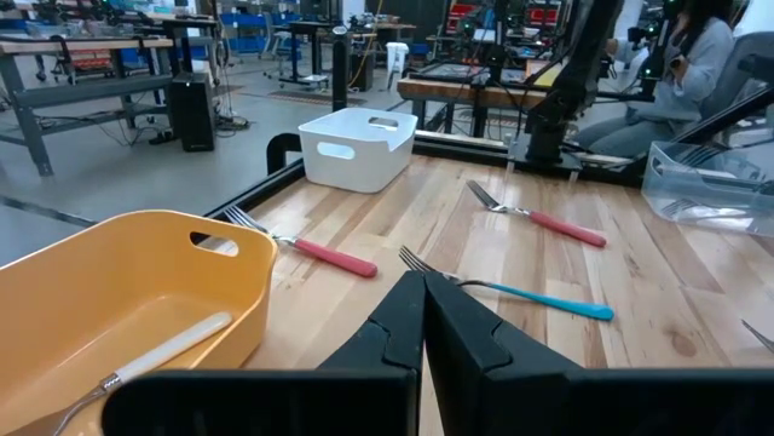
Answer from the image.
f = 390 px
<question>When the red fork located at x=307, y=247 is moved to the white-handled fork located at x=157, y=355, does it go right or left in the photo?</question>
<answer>left</answer>
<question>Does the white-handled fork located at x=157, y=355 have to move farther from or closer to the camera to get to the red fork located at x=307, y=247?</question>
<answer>farther</answer>
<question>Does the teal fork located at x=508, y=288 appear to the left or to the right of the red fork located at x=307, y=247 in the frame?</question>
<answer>right</answer>
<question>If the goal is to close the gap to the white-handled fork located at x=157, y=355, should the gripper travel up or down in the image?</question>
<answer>down</answer>
